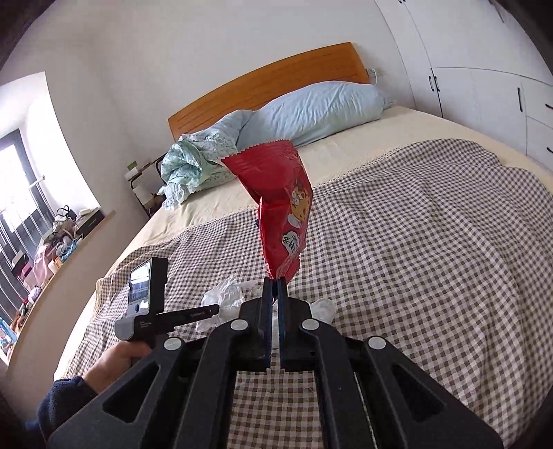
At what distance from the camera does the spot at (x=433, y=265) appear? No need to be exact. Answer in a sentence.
The picture puts the spot at (x=433, y=265) at a depth of 245 mm.

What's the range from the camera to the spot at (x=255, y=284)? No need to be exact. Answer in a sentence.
In camera coordinates, the spot at (x=255, y=284) has a depth of 383 mm.

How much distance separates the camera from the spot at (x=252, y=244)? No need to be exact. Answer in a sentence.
The camera sees the spot at (x=252, y=244) at a depth of 506 mm.

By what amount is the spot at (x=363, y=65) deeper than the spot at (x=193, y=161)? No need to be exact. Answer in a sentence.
Depth-wise, the spot at (x=363, y=65) exceeds the spot at (x=193, y=161) by 321 mm.

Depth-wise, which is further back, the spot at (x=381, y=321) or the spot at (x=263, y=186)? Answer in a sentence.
Between the spot at (x=381, y=321) and the spot at (x=263, y=186), the greater distance from the camera belongs to the spot at (x=381, y=321).

